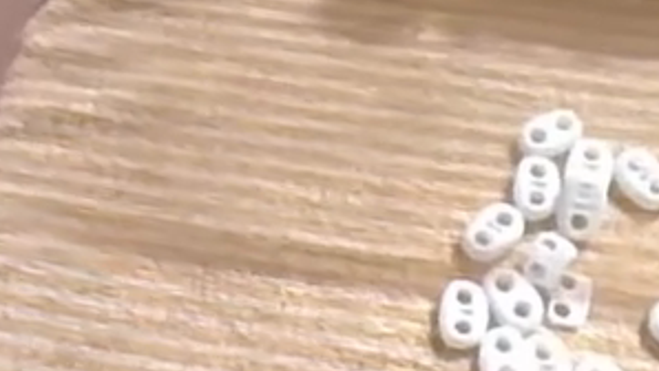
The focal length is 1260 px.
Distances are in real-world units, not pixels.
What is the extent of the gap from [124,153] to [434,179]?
4.18 inches

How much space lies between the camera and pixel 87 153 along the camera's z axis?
432mm

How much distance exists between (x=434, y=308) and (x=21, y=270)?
0.136 m

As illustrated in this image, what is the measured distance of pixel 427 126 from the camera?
438 mm

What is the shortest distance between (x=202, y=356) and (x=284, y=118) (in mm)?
90

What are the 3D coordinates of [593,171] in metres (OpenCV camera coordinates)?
(0.087, -0.005, 0.427)

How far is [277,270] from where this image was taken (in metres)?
0.412

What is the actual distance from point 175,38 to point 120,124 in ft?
0.130

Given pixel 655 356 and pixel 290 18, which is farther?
pixel 290 18

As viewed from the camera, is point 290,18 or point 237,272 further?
point 290,18

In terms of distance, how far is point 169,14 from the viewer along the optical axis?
1.498 ft

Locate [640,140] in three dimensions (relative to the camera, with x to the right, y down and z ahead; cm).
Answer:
(10.5, -1.5, 43.7)

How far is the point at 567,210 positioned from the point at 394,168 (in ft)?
0.191

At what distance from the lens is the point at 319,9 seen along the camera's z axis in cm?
46.1

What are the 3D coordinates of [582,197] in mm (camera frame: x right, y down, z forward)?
(82, 4, 421)

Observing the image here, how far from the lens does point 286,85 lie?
17.52 inches

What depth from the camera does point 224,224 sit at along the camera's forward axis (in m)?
0.420

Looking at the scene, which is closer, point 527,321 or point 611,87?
point 527,321

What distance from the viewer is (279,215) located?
16.58 inches

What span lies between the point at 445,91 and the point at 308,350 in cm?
10.7

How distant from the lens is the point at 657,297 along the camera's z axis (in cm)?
41.2
